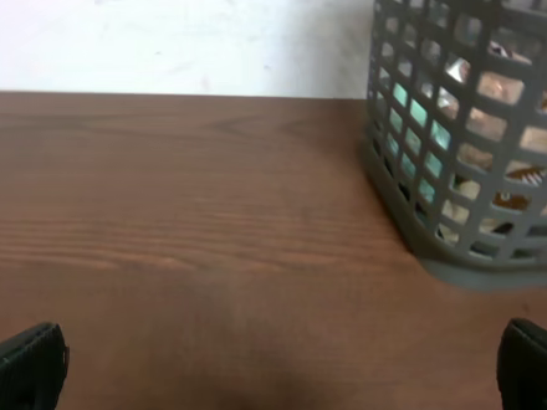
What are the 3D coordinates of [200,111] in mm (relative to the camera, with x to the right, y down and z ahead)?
(-101, -130, 554)

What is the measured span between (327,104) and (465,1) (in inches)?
14.54

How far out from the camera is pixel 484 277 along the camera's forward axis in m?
0.319

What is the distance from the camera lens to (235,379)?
25.1 cm

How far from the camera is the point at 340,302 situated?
12.00 inches

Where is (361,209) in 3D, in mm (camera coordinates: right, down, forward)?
(85, 4, 399)

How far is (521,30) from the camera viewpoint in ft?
0.653

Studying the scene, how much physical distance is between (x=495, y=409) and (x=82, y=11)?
0.608 m

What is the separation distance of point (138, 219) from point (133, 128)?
0.604ft

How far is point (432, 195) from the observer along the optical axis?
309 mm

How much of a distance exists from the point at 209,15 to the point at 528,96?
0.436 metres

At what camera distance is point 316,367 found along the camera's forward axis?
26.2 cm

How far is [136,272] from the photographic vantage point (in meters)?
0.315

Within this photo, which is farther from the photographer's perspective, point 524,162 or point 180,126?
point 180,126

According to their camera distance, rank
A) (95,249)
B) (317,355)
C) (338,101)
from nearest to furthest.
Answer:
(317,355) → (95,249) → (338,101)

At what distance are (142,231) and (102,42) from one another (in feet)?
1.108

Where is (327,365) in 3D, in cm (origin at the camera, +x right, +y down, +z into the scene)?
(3.5, 10.4, 26.3)

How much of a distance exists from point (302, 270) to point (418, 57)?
18.0 centimetres

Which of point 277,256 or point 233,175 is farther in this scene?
point 233,175

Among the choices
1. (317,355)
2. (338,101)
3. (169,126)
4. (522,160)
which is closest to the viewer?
(522,160)

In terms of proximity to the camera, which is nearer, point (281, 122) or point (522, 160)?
point (522, 160)

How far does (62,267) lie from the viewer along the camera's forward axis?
12.34 inches

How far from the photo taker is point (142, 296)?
29.8 cm
